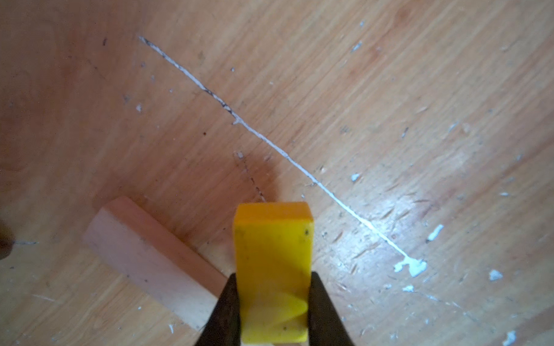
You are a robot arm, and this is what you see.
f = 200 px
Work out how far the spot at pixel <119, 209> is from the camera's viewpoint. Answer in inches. 4.0 in
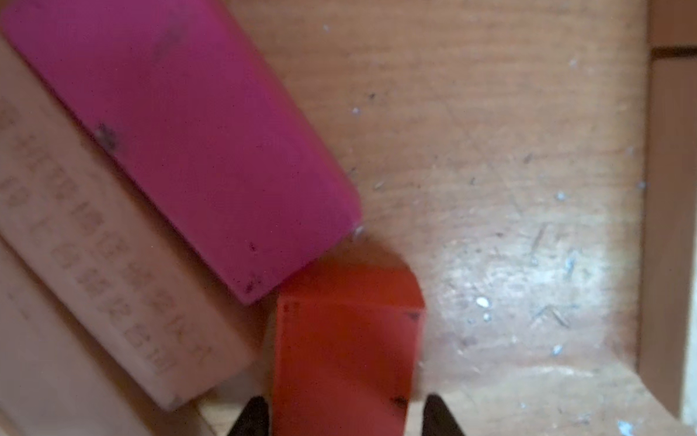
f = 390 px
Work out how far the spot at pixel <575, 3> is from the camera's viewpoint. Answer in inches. 2.9 in
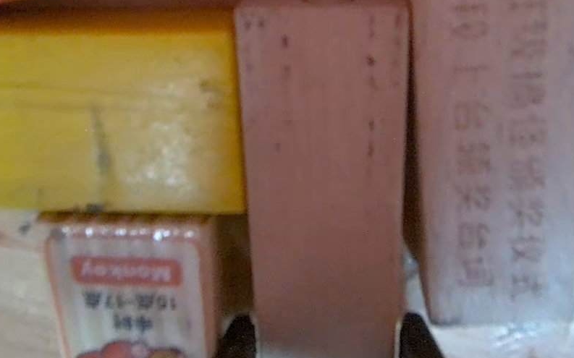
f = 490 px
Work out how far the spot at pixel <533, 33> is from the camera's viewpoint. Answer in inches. 2.5 in
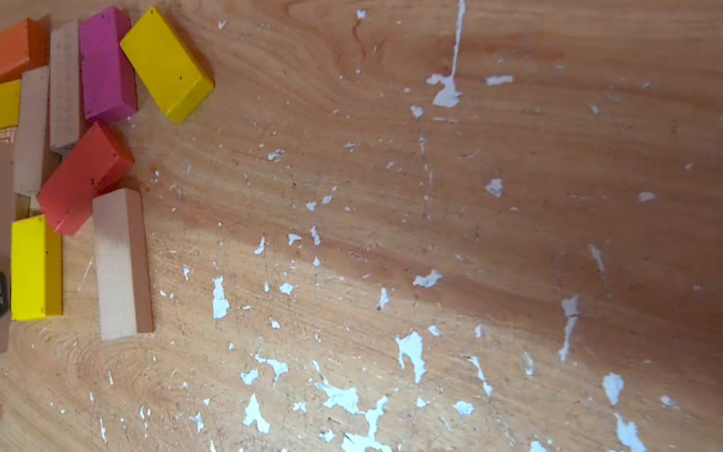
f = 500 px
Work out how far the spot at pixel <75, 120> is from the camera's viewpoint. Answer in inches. 10.7 in
